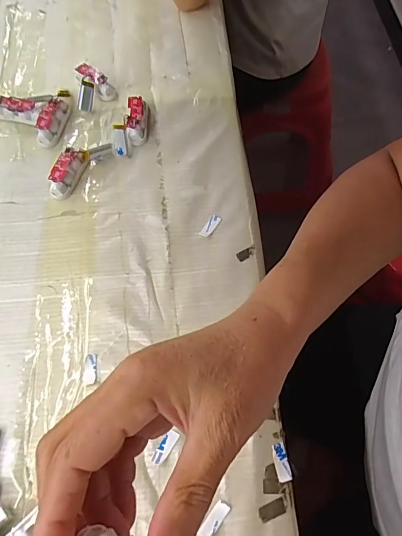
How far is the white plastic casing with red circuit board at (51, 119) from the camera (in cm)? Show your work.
Edge pixels: (65, 90), (41, 146)
True size ≈ 6.9 cm
Size in pixels = √((65 - 41)² + (146 - 90)²) = 61 px
Focal length ≈ 410 px
Distance from the camera = focal length · true size / size in pixels = 410 · 6.9 / 61 = 46.4 cm
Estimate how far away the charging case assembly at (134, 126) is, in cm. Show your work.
Edge pixels: (130, 96), (128, 156)
True size ≈ 6.7 cm
Size in pixels = √((130 - 128)² + (156 - 96)²) = 60 px
Distance from the camera = focal length · true size / size in pixels = 410 · 6.7 / 60 = 45.8 cm
